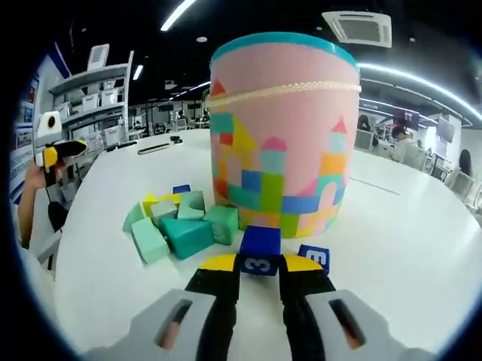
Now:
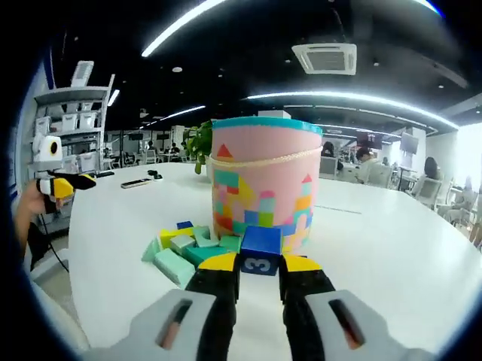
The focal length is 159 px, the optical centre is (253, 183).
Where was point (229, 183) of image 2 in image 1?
[222, 130]
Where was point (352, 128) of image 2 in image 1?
[388, 105]
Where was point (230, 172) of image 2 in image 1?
[223, 113]
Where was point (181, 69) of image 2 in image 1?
[205, 39]
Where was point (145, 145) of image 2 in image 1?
[176, 115]
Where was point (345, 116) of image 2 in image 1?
[381, 92]
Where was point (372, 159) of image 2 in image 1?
[408, 139]
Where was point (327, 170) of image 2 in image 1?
[362, 143]
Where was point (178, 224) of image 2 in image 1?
[174, 188]
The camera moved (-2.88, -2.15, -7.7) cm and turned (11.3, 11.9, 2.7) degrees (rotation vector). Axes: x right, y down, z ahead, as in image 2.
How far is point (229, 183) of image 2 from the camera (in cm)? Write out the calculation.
In image 1: (222, 130)
Lens distortion: small
With the camera's turn undone = (222, 130) rotated by (-11.3, -11.9, -2.7) degrees = (186, 163)
Shift in x = 186 - 229 = -43 px
Pixels from centre = 186 - 253 = -67 px
Depth = (focal length * move right - pixels from centre * move ahead) / shift = (159 * (-2.88) - (-67) * (-7.7)) / (-43) = (-457.92 - 515.9) / (-43) = -973.82 / (-43) = 22.6 cm
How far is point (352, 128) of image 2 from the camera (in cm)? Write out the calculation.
In image 1: (388, 105)
Lens distortion: too large to triangulate
Depth ≈ 497.8 cm
